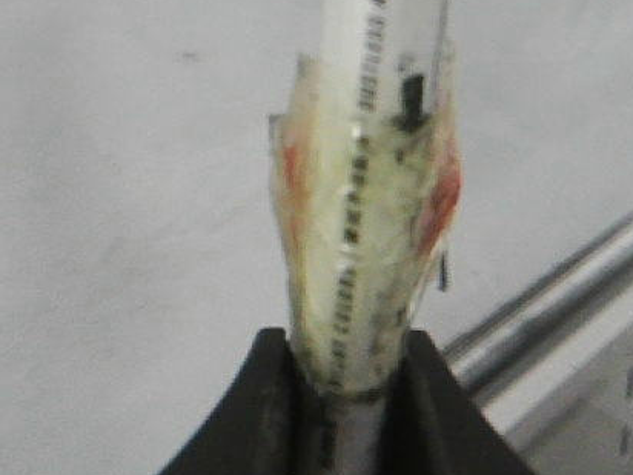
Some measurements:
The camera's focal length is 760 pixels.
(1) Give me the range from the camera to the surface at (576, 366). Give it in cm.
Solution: 33.1
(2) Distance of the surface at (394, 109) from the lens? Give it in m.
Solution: 0.085
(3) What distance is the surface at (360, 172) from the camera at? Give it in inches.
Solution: 3.5
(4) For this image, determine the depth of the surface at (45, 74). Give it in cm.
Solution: 14.8
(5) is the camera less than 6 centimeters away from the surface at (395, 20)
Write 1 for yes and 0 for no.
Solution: 0
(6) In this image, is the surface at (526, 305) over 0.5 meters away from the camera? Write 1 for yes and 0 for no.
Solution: 0
